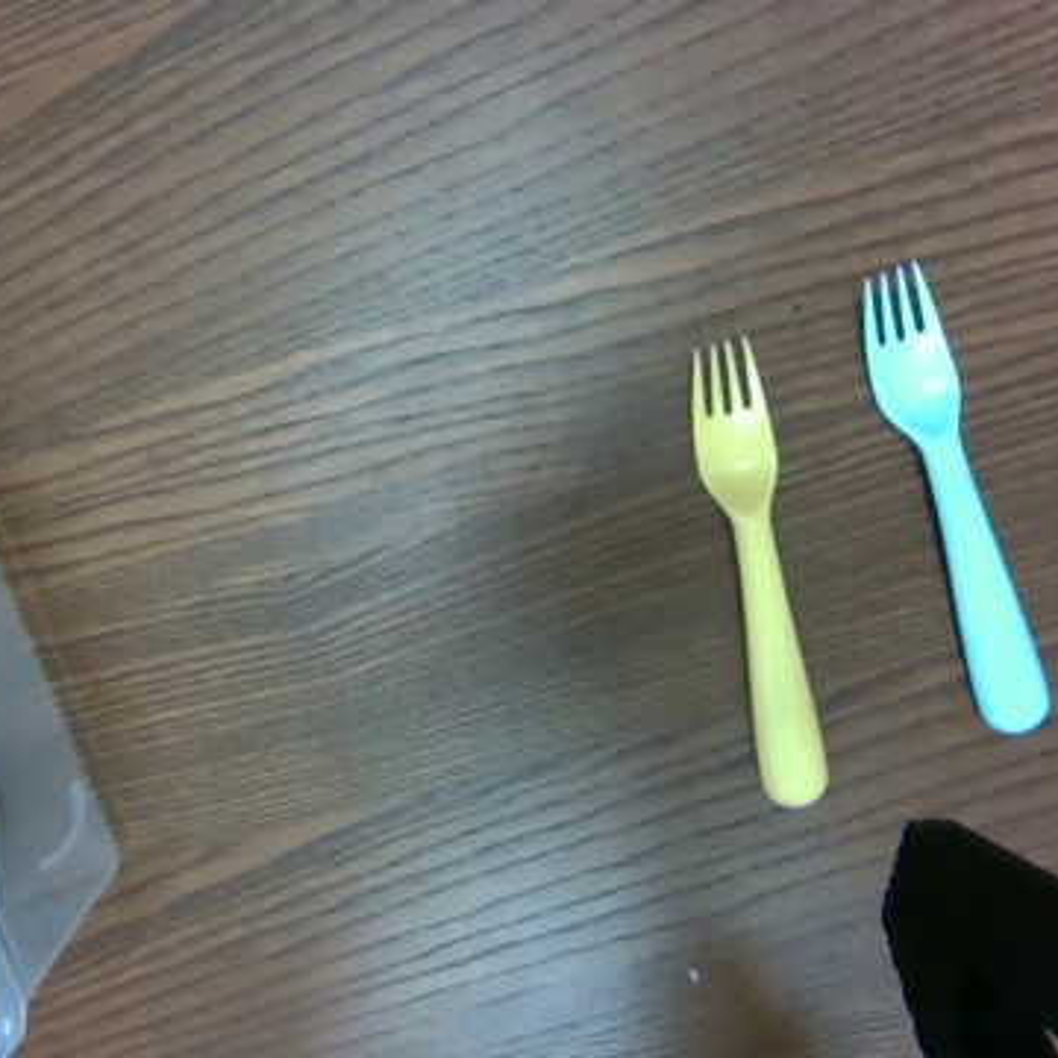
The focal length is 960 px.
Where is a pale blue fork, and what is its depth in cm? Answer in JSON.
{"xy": [909, 351], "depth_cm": 29.9}
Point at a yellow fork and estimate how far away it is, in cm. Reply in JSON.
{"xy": [733, 430], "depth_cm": 30.9}
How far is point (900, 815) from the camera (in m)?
0.33
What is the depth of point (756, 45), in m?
0.30
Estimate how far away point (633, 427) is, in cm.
32.0
